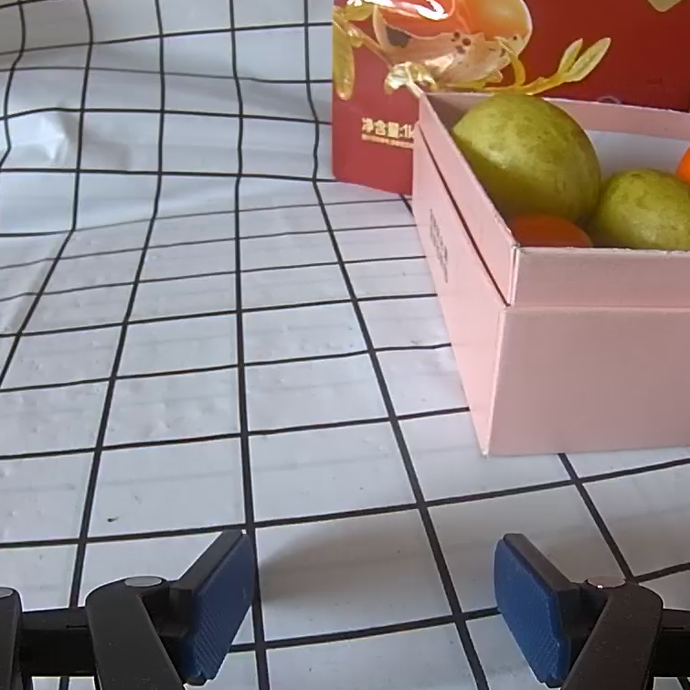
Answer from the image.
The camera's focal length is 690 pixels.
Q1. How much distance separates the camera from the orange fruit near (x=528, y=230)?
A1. 23.0 centimeters

